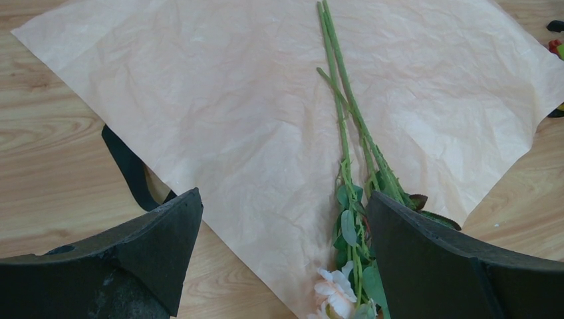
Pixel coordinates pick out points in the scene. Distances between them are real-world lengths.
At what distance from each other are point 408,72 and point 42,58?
45.0cm

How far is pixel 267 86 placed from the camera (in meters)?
0.35

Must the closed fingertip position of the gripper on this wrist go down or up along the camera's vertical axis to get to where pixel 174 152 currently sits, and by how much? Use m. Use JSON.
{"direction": "up", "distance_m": 0.027}

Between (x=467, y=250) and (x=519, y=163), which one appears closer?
(x=467, y=250)

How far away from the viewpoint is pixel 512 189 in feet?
1.31

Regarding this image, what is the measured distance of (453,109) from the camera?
0.39 metres

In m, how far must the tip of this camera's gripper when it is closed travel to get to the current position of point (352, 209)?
0.19

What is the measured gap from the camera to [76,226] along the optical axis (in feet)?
0.96

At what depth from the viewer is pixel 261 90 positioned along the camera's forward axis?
34.9 centimetres

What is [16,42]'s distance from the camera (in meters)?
0.32

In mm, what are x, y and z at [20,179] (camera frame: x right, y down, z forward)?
(-273, 17, 290)

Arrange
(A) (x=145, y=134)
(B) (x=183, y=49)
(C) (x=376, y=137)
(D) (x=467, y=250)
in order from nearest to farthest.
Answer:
(D) (x=467, y=250) → (A) (x=145, y=134) → (B) (x=183, y=49) → (C) (x=376, y=137)

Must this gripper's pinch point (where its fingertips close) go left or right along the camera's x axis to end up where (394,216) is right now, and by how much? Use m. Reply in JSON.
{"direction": "right", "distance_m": 0.044}

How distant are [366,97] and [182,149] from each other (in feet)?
0.79

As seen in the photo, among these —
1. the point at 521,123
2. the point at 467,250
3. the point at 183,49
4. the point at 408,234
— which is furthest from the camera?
the point at 521,123

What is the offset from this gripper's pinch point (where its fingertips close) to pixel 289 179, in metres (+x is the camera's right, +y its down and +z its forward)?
(0.004, 0.003, 0.189)

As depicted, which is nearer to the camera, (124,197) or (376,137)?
(124,197)

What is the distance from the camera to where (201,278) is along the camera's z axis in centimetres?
30.3

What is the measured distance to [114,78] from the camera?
0.32m

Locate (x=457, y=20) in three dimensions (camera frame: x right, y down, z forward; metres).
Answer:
(0.260, -0.217, 0.434)

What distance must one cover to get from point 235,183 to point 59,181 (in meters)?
0.18

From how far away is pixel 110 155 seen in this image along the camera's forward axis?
1.019 ft

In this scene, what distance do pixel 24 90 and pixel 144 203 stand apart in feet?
0.59

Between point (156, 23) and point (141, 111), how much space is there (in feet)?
0.39

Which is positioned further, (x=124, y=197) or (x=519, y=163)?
(x=519, y=163)

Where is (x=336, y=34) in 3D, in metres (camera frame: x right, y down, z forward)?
(0.068, -0.176, 0.396)
